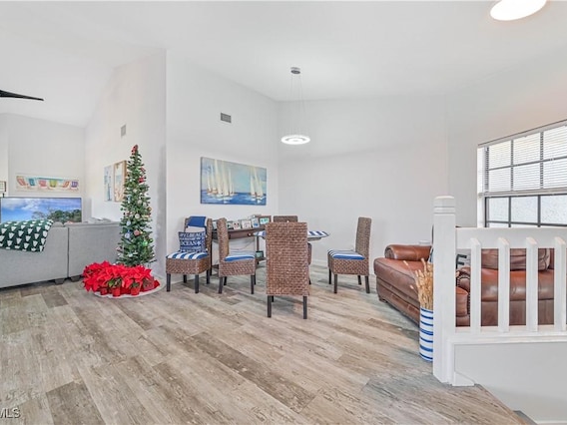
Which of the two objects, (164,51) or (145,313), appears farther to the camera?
(164,51)

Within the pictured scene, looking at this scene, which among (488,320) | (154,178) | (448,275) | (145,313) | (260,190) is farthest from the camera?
(260,190)

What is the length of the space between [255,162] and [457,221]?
361cm

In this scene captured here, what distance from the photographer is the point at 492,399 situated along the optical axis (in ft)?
5.28

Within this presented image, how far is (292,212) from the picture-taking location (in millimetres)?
5576

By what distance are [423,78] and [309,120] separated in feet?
6.71

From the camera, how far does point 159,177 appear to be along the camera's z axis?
158 inches

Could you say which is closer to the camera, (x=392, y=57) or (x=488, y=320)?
(x=488, y=320)

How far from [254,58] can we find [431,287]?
3702mm

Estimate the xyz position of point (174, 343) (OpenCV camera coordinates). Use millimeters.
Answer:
(-904, 1082, 2118)

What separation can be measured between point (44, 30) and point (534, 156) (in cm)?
659

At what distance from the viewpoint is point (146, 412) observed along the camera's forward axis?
1.39 m

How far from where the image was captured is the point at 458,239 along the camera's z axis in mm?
1810

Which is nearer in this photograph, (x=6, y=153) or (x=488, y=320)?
(x=488, y=320)

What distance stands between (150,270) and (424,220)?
4.18m

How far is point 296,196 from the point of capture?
18.1ft

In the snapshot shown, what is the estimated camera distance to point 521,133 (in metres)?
3.34

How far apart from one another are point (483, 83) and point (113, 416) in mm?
5242

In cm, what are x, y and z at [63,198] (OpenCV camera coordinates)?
(-599, -39, 684)

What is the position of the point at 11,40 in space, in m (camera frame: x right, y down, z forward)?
(-4.34, -2.75, 3.97)

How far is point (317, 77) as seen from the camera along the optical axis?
419 cm

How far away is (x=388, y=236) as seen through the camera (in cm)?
456

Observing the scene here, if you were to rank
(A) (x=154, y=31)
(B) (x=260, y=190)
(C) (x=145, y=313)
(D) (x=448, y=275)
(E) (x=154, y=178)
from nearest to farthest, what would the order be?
(D) (x=448, y=275) → (C) (x=145, y=313) → (A) (x=154, y=31) → (E) (x=154, y=178) → (B) (x=260, y=190)
